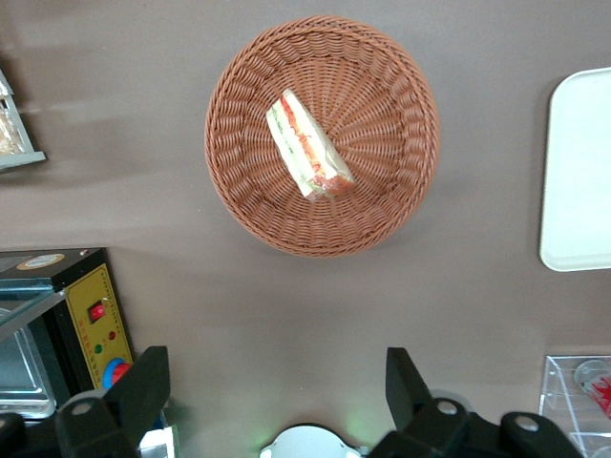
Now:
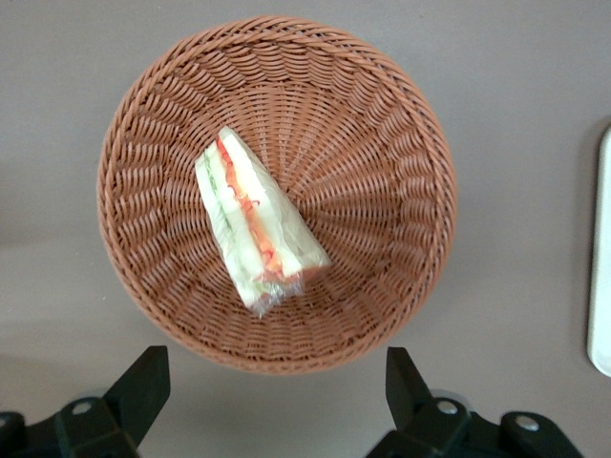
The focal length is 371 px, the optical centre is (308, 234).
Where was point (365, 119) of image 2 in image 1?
[380, 83]
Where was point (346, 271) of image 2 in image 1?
[365, 190]
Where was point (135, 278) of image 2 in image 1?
[226, 190]
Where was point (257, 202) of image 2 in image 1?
[309, 136]
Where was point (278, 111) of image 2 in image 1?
[321, 77]
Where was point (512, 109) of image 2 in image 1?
[486, 74]
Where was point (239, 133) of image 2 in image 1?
[295, 93]
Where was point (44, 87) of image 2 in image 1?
[164, 63]
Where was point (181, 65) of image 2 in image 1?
[261, 48]
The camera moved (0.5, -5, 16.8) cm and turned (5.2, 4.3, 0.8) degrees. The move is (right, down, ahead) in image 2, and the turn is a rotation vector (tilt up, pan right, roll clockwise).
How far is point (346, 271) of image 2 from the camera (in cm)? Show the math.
In image 1: (365, 190)
Lens distortion: small
Without the rotation = (365, 190) rotated by (-5.2, -4.3, -0.8) degrees = (336, 224)
Shift in y = 224 − 271 = -47 px
Pixels from centre = 224 − 234 = -10 px
Depth = (focal length × move down − pixels from centre × move ahead) / shift = (371 × (-5) − (-10) × 16.8) / (-47) = (-1855 − (-168)) / (-47) = -1687 / (-47) = 35.9 cm
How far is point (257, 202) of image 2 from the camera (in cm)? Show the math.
In image 1: (309, 136)
Lens distortion: small
Without the rotation = (309, 136) rotated by (-5.2, -4.3, -0.8) degrees = (280, 171)
Shift in y = 171 − 202 = -31 px
Pixels from centre = 171 − 234 = -63 px
Depth = (focal length × move down − pixels from centre × move ahead) / shift = (371 × (-5) − (-63) × 16.8) / (-31) = (-1855 − (-1058.4)) / (-31) = -796.6 / (-31) = 25.7 cm
